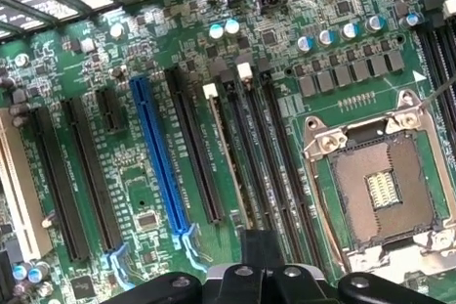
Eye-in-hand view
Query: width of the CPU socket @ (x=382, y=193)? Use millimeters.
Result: 79
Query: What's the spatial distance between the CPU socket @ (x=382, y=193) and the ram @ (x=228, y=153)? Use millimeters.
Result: 92
